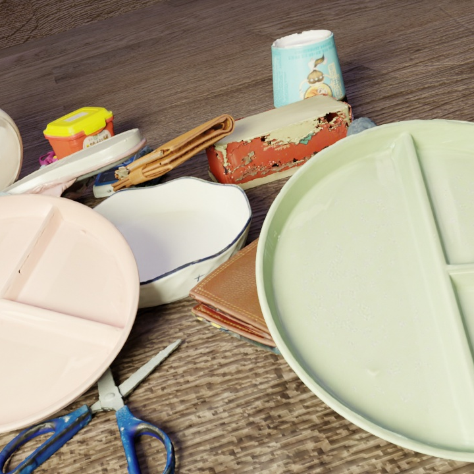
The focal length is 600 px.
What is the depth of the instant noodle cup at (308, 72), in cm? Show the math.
Edge pixels: (308, 30), (308, 98)
Physical size ≈ 9.0 cm
Apparent size = 98 - 30 = 68 px
Depth = focal length * physical size / apparent size = 600 * 9.0 / 68 = 79.4 cm
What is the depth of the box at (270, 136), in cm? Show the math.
Edge pixels: (208, 164), (352, 119)
Physical size ≈ 18.1 cm
Apparent size = sqrt((352 - 208)^2 + (164 - 119)^2) = 151 px
Depth = focal length * physical size / apparent size = 600 * 18.1 / 151 = 71.9 cm
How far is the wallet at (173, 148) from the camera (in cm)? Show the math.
Edge pixels: (112, 189), (234, 120)
Physical size ≈ 15.9 cm
Apparent size = sqrt((234 - 112)^2 + (189 - 120)^2) = 140 px
Depth = focal length * physical size / apparent size = 600 * 15.9 / 140 = 68.1 cm
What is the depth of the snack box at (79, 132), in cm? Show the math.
Edge pixels: (49, 143), (113, 115)
Physical size ≈ 10.3 cm
Apparent size = sqrt((113 - 49)^2 + (143 - 115)^2) = 70 px
Depth = focal length * physical size / apparent size = 600 * 10.3 / 70 = 88.3 cm
